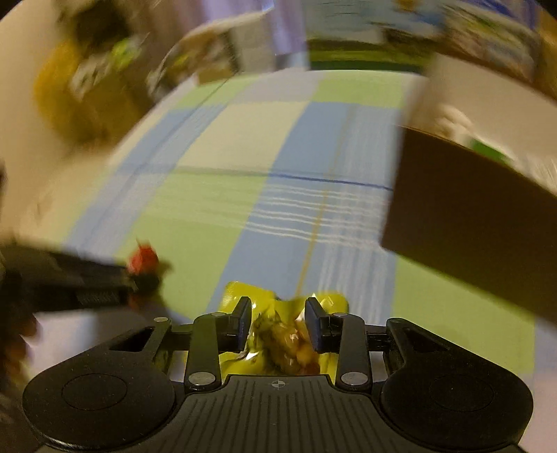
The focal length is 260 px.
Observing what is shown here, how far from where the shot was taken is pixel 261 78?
0.457 m

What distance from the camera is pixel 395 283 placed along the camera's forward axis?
0.624 feet

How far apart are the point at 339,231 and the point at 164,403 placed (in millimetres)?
204

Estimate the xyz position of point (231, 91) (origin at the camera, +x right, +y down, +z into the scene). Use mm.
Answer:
(-91, -294, 443)

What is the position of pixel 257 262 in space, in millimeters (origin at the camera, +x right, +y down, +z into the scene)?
(-17, 18, 224)

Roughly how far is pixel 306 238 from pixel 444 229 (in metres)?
0.118

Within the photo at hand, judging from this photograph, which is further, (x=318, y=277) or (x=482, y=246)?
(x=318, y=277)

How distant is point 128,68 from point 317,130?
1080 mm

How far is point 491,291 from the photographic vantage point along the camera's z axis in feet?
0.523

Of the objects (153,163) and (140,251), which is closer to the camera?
(140,251)

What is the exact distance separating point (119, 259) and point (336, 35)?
514mm

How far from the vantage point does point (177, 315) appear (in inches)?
8.16

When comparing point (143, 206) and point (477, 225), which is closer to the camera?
point (477, 225)

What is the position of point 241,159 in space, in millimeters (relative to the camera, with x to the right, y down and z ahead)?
(-45, -102, 311)

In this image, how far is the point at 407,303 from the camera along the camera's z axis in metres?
0.179

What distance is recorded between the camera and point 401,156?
0.132 metres

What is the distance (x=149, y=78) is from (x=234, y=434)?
124.6 centimetres

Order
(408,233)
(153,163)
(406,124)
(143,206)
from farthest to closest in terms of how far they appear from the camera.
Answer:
(153,163) → (143,206) → (408,233) → (406,124)

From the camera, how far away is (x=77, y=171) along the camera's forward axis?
40.25 inches

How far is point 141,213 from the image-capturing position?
0.293 m

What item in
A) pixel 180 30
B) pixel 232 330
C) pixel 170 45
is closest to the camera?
pixel 232 330

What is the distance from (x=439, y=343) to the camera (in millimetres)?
66

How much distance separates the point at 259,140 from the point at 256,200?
0.108 metres
